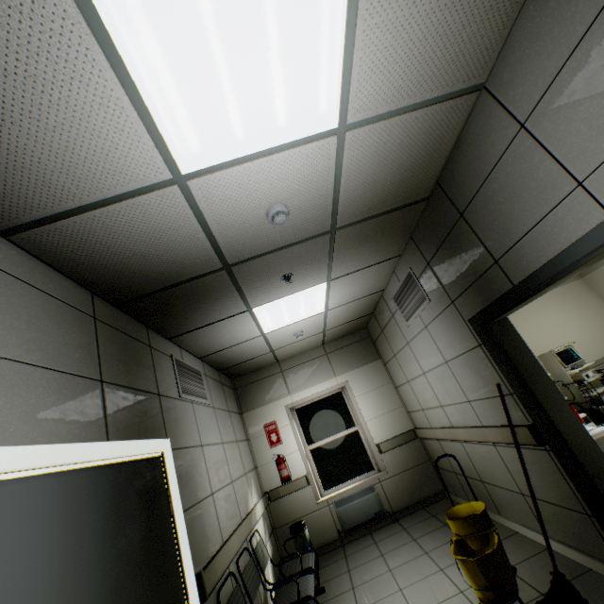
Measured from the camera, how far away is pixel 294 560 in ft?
12.8

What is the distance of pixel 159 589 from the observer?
1832 millimetres

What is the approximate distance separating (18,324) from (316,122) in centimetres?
192

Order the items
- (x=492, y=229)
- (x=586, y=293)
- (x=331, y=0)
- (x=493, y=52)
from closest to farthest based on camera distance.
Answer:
(x=331, y=0) < (x=493, y=52) < (x=492, y=229) < (x=586, y=293)

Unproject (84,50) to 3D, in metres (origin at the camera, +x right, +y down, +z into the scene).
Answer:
(-0.80, -0.92, 1.11)

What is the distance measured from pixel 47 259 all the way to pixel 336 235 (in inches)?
84.8

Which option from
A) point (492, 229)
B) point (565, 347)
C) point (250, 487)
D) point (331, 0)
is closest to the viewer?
point (331, 0)

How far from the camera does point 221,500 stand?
131 inches

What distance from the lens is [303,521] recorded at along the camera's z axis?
479 centimetres

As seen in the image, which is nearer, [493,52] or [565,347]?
[493,52]

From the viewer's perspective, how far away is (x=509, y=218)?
2111 millimetres

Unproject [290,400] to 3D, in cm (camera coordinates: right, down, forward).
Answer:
(-23, 196, 600)

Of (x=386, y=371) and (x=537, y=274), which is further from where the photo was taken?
(x=386, y=371)

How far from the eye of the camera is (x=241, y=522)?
356 centimetres

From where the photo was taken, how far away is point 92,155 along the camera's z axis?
1.43 meters

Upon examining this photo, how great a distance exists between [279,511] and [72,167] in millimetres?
5814

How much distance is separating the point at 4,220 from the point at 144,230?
65cm

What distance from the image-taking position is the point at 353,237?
2.97m

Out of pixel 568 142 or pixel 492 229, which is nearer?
pixel 568 142

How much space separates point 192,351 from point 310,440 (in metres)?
3.19

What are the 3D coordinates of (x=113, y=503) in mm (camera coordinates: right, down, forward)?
(-1073, 1149, 1722)

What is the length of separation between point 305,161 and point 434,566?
14.6 feet

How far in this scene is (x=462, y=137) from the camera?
7.37 feet
